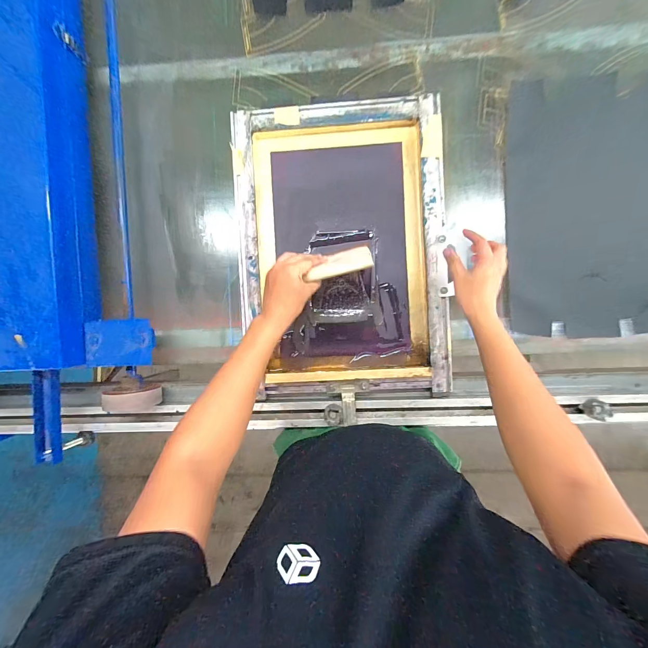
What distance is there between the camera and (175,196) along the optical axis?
24.93 inches

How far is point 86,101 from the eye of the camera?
1.888 ft

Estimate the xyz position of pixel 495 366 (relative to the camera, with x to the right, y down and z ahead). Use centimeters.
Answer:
(23.4, 5.8, 43.0)

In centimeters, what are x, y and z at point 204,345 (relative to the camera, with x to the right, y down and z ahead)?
(-25.2, 4.4, 66.2)

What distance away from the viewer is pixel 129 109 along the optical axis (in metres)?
0.600

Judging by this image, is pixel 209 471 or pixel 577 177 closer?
pixel 209 471

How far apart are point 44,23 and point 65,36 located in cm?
3.1

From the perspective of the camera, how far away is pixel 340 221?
63.3 cm

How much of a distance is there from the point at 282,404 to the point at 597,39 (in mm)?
904

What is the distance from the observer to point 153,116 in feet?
2.001

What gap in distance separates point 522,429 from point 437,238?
355 millimetres

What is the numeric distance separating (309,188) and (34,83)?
19.88 inches

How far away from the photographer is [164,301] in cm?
65.5

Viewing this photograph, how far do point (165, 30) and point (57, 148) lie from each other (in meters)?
0.302

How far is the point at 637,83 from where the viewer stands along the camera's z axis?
0.563 meters

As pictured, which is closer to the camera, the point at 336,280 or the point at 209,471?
the point at 209,471

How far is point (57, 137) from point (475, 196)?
768mm

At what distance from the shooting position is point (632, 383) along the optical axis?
0.593 meters

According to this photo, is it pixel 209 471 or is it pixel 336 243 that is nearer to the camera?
pixel 209 471

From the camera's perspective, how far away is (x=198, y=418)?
382mm

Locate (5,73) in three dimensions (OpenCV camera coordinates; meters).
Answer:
(-0.551, -0.434, 0.546)
